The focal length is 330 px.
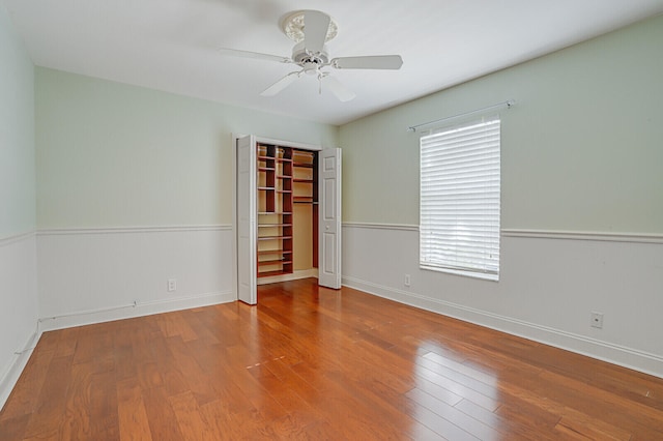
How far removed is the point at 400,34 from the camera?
8.13 feet

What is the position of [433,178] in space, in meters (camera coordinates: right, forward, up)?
(1.15, 3.74, 0.47)

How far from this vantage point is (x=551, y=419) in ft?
5.86

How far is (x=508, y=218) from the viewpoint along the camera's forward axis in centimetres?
307

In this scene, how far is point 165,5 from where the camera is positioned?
6.99 ft

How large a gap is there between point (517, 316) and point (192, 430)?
274 centimetres

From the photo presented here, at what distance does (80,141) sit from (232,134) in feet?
5.12

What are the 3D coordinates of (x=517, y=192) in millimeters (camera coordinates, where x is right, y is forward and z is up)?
(1686, 3002, 258)

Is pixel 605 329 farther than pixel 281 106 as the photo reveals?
No

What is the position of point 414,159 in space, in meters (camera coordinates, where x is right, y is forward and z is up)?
(1.00, 3.96, 0.72)

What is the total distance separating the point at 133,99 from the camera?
3520 millimetres

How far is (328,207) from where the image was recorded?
15.9 feet

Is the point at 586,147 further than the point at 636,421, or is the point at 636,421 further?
the point at 586,147

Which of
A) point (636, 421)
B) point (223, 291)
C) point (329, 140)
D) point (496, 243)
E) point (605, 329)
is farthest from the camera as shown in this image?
point (329, 140)

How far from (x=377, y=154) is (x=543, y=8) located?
2.52 m

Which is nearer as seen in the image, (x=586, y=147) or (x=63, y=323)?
(x=586, y=147)

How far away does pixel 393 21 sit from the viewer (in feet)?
7.56

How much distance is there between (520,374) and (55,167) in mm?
4304

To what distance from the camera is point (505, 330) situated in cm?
308

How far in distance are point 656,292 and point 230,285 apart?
4013mm

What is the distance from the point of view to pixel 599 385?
7.00 feet

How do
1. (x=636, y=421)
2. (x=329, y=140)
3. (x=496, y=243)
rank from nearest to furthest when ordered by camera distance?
(x=636, y=421) → (x=496, y=243) → (x=329, y=140)

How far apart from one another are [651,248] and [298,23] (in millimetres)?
2891
